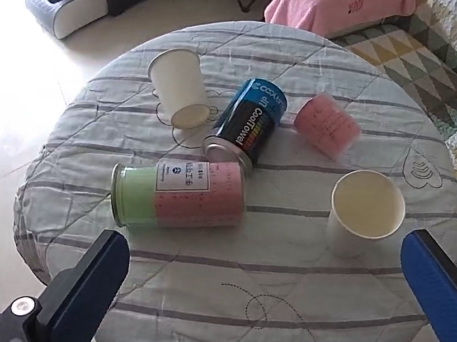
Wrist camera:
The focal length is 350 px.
1. The white paper cup at x=175, y=74 is fixed in place; which horizontal direction should the pink cup at x=321, y=122 be shifted to reach it? Return JSON.
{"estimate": "left"}
2. Looking at this image, is the pink cup at x=321, y=122 narrow enough for a gripper whose fingers open to 10 centimeters? Return JSON.
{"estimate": true}
